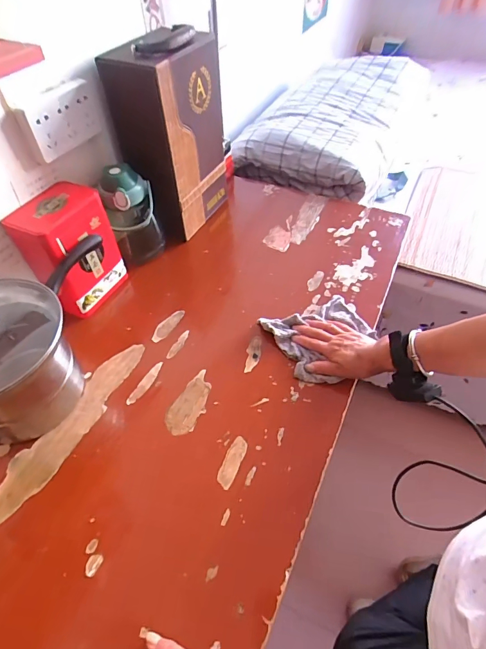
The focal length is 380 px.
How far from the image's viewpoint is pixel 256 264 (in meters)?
0.819

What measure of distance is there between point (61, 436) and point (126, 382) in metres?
0.124

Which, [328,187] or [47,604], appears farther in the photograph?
[328,187]

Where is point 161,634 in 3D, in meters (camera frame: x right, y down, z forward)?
(-0.092, 0.346, 0.424)

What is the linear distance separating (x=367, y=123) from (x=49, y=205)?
0.865m

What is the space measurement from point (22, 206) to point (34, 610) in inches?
22.72

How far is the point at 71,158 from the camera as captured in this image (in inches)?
27.87

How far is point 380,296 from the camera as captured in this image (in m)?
0.723

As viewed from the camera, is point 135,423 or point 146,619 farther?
point 135,423

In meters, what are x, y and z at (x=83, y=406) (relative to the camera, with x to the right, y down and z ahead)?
(-0.255, 0.131, 0.608)

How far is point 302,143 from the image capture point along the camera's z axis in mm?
972

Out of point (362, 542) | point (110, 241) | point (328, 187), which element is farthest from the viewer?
point (362, 542)

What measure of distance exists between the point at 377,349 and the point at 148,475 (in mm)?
378

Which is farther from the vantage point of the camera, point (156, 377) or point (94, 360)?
point (94, 360)

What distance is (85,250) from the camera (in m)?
0.644

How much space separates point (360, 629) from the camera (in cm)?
66.0

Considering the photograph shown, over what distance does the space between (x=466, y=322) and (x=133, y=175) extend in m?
0.614

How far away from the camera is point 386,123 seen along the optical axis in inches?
41.36

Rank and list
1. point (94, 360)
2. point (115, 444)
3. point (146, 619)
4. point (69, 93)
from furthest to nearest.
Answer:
point (94, 360) → point (69, 93) → point (115, 444) → point (146, 619)

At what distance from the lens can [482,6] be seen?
1635mm

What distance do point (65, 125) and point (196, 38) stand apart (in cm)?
27.1

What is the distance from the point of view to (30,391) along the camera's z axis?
1.752 ft

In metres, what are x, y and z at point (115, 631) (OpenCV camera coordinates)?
(-0.144, 0.345, 0.428)
